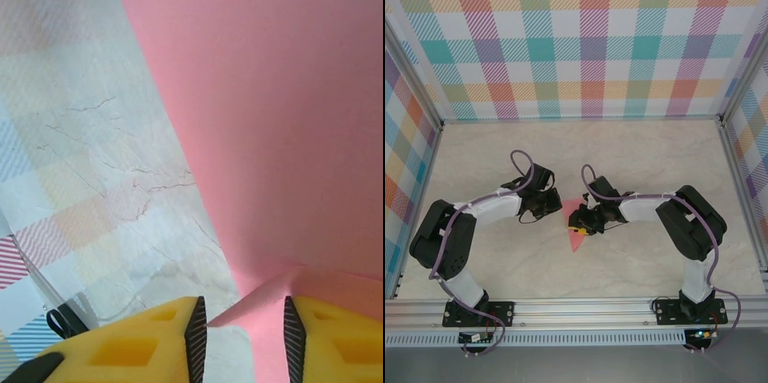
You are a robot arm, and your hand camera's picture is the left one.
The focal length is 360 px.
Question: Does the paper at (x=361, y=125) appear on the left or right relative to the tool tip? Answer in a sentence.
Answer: Relative to the end effector, the paper at (x=361, y=125) falls on the right.

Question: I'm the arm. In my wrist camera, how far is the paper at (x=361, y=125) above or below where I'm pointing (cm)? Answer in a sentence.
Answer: Measured in the wrist cam image, the paper at (x=361, y=125)'s vertical distance from the end effector's aim line is 5.5 centimetres up.

